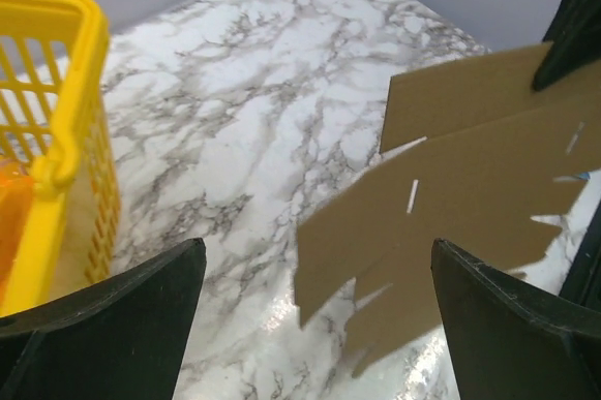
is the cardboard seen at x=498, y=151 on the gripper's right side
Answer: yes
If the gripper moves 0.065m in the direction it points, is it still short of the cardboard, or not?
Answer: yes
